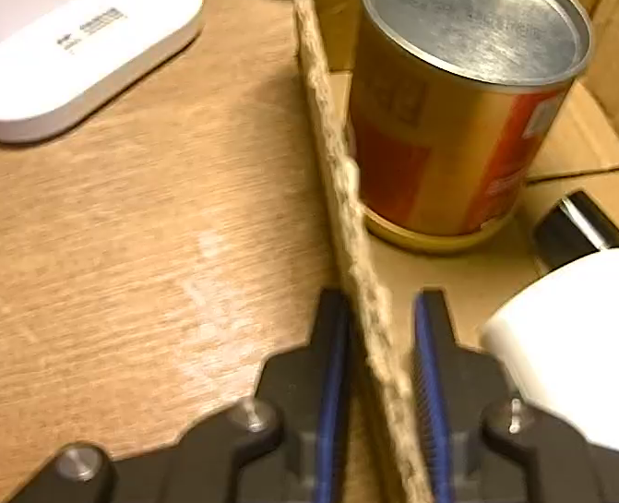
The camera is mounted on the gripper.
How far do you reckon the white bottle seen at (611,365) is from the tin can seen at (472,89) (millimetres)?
60 mm.
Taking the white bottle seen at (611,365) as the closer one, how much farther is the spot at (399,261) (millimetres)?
57 mm.
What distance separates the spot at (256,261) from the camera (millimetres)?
152 mm.
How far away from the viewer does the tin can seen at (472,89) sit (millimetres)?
104 mm.
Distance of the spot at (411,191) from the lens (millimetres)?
135 mm.
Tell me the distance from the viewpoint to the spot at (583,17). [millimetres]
114 mm.
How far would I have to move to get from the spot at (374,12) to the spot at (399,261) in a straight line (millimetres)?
68 mm.
